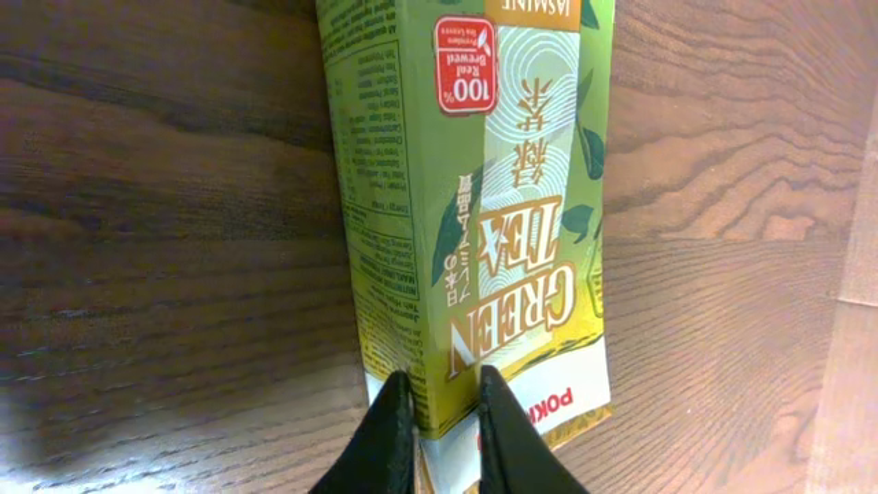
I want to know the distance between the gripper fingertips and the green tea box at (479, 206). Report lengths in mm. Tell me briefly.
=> About 44 millimetres straight-line.
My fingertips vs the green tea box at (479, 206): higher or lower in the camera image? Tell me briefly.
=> In the camera image, the fingertips appear lower than the green tea box at (479, 206).
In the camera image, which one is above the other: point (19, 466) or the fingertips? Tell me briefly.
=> In the camera image, the fingertips are above point (19, 466).
